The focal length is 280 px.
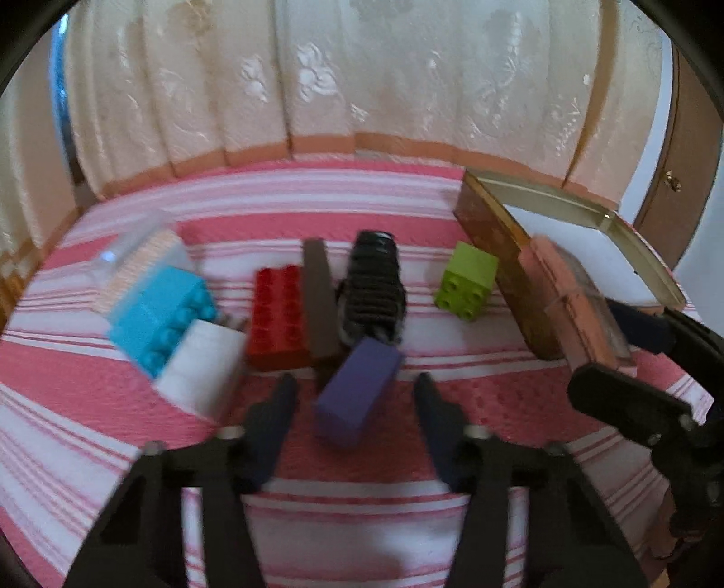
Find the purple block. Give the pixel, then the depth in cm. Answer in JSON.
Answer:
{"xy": [358, 394], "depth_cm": 9.8}

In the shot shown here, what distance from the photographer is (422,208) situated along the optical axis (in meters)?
0.274

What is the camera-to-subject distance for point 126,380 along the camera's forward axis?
4.99 inches

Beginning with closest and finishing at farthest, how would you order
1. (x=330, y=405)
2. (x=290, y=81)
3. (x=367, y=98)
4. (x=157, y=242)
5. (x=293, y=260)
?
1. (x=330, y=405)
2. (x=157, y=242)
3. (x=293, y=260)
4. (x=290, y=81)
5. (x=367, y=98)

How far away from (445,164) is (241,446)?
444 millimetres

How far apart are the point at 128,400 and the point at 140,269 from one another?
0.081m

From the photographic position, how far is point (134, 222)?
0.824 ft

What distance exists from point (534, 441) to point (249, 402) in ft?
0.516

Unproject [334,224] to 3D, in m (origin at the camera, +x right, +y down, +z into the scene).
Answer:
(-0.018, -0.077, 0.240)

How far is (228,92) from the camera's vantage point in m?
0.251

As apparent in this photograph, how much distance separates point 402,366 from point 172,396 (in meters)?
0.122

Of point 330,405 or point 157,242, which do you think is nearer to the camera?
point 330,405

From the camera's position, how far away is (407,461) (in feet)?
0.373

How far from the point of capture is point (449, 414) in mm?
84

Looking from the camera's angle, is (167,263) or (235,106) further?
(235,106)

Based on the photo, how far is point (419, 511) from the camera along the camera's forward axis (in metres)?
0.097

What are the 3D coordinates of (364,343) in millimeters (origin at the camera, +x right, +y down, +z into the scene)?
(4, 14, 112)

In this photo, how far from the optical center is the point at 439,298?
173 mm
